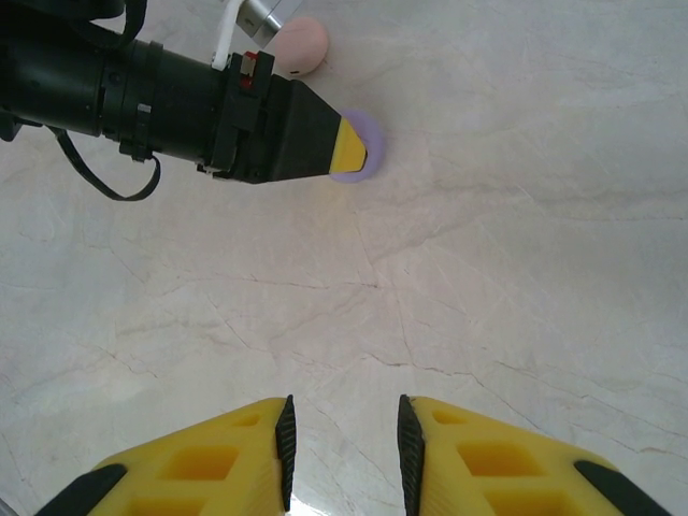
Tell me the distance from the viewpoint to point (304, 126).
A: 42 centimeters B: 24 centimeters
=> B
Estimate the real-world distance between point (538, 170) and point (294, 290).
A: 18 centimeters B: 5 centimeters C: 37 centimeters D: 9 centimeters
=> A
Check whether the distance from the camera to point (294, 290) exceeds 20 centimeters.
A: No B: Yes
=> B
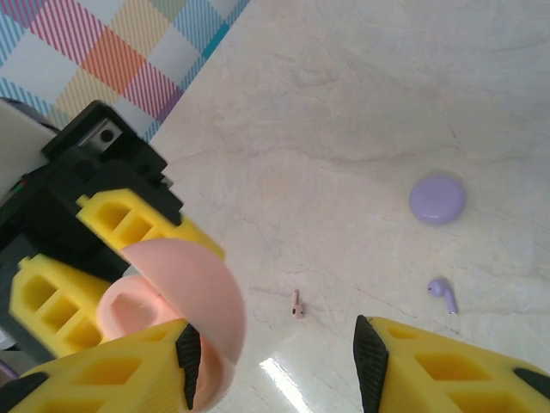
Tell me the distance from the viewpoint to point (320, 365).
A: 66 centimeters B: 35 centimeters C: 18 centimeters
=> B
Estimate the real-world distance between point (320, 365) and point (298, 335).
A: 8 centimeters B: 2 centimeters C: 4 centimeters D: 17 centimeters
=> C
Check whether the distance from the camera to point (278, 370) exceeds 20 centimeters.
A: Yes B: No
=> A
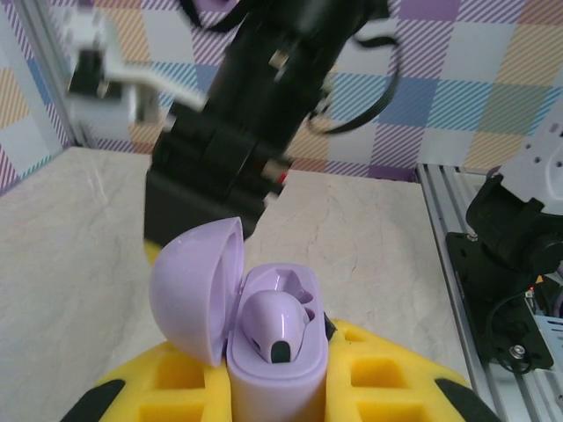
Tell me the distance from the viewpoint to point (432, 25).
A: 54 centimeters B: 35 centimeters C: 84 centimeters
=> A
Estimate the real-world distance between point (358, 134) and point (502, 397).
A: 18 centimeters B: 11 centimeters C: 30 centimeters D: 48 centimeters
=> D
Check whether the distance from the camera to point (502, 397) exceeds 80 centimeters.
A: No B: Yes
=> A
